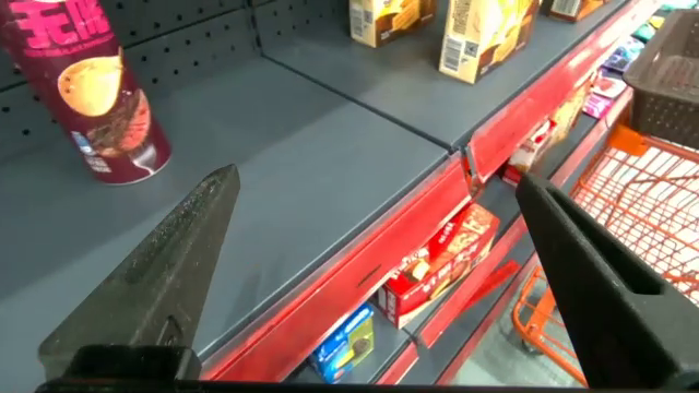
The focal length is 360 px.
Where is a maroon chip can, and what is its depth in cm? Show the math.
Pixel: (59, 38)
Opposite edges: (45, 103), (124, 63)
Size in the image = sqrt((124 - 45)^2 + (103 - 63)^2) = 89 px
Physical size: about 5.6 cm
Depth = focal length * physical size / size in the image = 360 * 5.6 / 89 = 22.7 cm
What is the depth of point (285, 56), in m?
0.40
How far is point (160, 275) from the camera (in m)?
0.08
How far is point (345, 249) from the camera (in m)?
0.24
